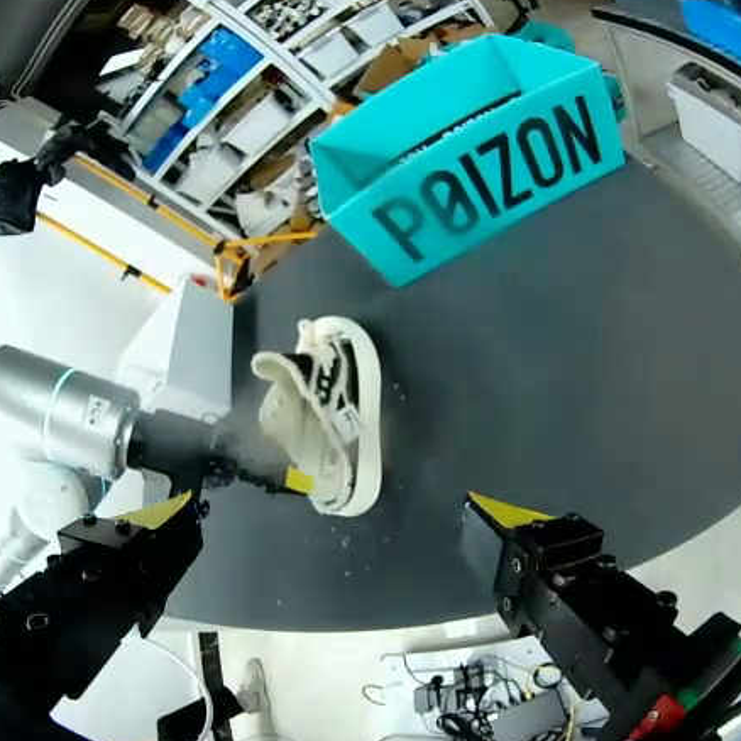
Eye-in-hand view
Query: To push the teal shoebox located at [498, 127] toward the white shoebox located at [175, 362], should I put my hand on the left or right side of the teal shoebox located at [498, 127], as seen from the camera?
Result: right
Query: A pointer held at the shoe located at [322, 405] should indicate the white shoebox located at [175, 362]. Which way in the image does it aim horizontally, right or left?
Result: left
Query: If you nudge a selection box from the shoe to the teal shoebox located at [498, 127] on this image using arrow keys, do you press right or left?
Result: right
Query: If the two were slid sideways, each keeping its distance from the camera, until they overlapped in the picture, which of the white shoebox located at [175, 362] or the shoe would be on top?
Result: the shoe
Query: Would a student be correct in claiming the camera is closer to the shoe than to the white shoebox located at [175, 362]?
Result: yes
